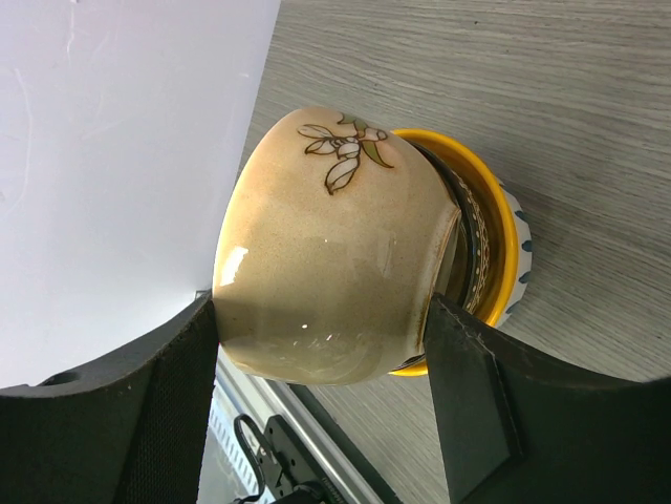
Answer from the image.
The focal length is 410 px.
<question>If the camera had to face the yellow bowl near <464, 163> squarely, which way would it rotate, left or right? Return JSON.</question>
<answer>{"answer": "right"}</answer>
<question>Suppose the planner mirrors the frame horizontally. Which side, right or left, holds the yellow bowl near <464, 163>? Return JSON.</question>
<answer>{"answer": "left"}</answer>
